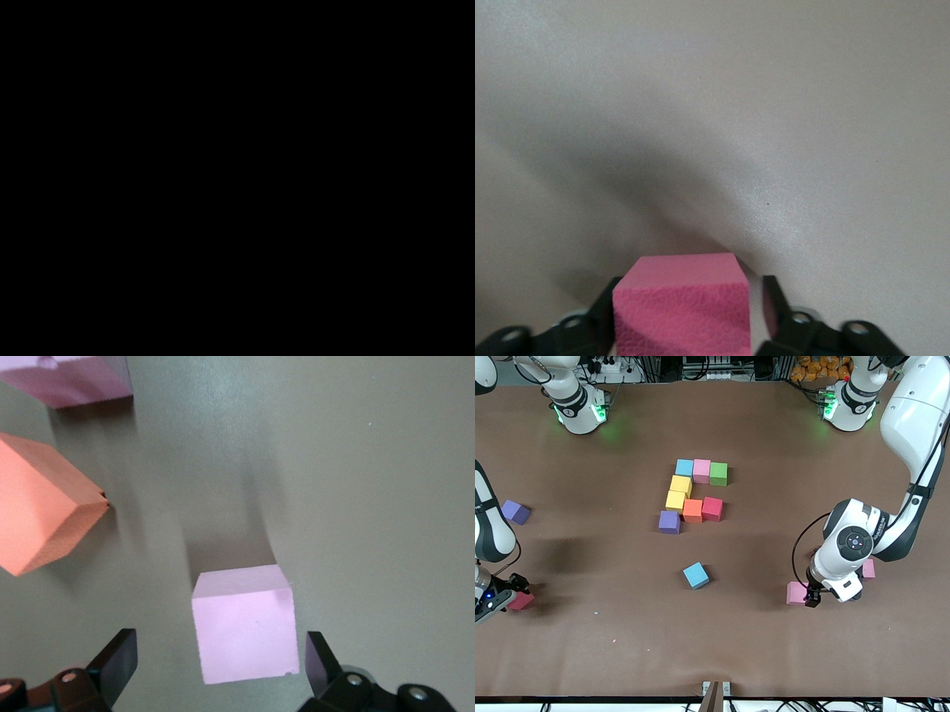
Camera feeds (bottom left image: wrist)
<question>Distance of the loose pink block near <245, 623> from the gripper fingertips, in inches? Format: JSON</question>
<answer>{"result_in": 0.9}</answer>
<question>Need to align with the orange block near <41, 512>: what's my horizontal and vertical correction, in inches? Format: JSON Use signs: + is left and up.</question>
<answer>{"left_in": 4.1, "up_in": 3.0}</answer>
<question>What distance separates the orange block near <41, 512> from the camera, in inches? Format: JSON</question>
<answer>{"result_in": 6.4}</answer>
